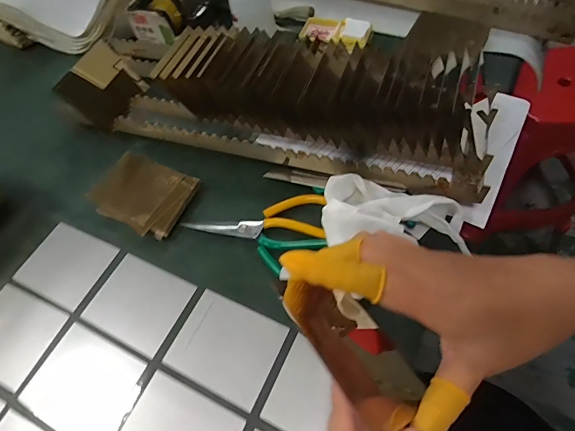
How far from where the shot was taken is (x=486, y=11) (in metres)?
0.529

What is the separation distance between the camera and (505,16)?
515 mm

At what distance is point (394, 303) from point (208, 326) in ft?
0.728

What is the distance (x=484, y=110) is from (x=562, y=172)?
3.113 feet

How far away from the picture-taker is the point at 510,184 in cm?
107.7

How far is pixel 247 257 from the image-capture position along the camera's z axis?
1.306 feet

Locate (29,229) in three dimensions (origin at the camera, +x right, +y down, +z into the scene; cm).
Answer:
(-31.3, 1.7, 44.4)

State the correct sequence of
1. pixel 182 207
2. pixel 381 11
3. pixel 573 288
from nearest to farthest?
pixel 573 288
pixel 182 207
pixel 381 11

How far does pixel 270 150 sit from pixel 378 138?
0.122m

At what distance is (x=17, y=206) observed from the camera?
0.443 metres

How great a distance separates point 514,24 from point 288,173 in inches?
15.37

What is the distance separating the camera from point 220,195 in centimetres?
45.0

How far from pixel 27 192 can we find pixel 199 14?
0.334 m

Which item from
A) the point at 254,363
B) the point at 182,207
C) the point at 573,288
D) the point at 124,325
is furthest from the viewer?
the point at 182,207

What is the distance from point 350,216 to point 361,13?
0.408m

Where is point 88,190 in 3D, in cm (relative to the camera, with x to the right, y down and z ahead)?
(-25.2, -3.2, 46.3)

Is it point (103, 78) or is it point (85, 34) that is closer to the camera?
point (103, 78)

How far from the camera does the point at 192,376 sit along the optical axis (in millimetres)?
341

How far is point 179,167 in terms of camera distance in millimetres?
477

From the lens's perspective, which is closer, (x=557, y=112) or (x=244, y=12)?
(x=244, y=12)

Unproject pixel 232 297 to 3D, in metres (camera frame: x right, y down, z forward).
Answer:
(-0.058, 0.086, 0.382)

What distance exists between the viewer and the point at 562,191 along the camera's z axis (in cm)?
118.9

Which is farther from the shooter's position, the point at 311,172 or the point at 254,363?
the point at 311,172
